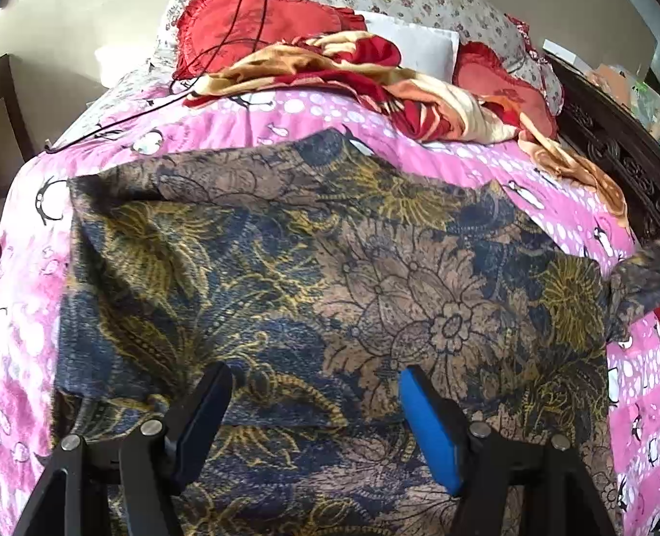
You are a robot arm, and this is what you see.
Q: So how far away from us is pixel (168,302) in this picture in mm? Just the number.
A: 153
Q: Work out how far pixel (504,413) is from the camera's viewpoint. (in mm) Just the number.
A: 158
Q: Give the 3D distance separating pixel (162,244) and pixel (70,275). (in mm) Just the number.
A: 66
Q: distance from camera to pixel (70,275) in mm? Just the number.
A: 132
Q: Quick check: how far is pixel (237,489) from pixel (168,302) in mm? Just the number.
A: 111
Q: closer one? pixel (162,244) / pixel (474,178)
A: pixel (162,244)
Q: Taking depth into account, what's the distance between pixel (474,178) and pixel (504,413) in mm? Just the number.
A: 204
